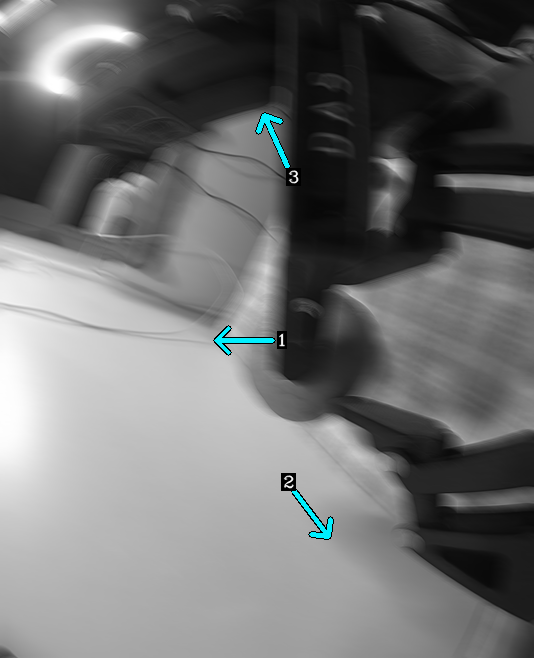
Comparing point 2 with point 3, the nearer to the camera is point 2.
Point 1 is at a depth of 16.5 in.
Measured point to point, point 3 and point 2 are 27.1 in apart.
